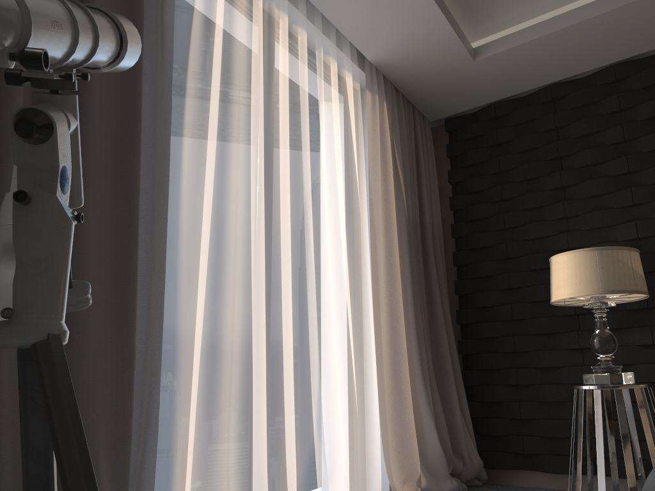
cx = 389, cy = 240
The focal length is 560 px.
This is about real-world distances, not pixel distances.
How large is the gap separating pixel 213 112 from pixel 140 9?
16.7 inches

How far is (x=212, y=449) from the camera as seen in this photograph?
1.89 m

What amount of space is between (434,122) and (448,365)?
1.85 m

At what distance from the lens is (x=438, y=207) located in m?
4.01

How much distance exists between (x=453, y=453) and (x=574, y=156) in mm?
1958

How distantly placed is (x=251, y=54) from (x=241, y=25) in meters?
0.12

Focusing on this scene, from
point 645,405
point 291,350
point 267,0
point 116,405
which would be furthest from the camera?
point 645,405

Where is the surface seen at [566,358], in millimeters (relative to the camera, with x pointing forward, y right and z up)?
(3331, 1047, -701)

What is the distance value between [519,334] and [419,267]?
759 millimetres

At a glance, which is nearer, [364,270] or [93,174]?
[93,174]

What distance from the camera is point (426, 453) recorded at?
307 centimetres

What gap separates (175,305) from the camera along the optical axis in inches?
71.4

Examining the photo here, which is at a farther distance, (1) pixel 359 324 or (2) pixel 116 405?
(1) pixel 359 324

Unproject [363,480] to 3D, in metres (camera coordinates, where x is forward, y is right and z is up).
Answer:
(2.75, -0.13, -1.18)

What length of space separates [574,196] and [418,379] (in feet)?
4.86

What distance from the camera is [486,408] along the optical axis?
3577 millimetres

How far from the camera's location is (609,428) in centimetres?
284

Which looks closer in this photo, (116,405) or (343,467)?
(116,405)

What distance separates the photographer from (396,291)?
3163 millimetres

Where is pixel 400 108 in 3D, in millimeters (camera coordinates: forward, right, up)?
(3681, 71, 861)

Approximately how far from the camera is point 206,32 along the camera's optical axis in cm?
212

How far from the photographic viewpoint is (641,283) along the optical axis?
2652 millimetres

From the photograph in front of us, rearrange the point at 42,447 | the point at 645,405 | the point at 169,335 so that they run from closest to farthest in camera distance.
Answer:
the point at 42,447 → the point at 169,335 → the point at 645,405
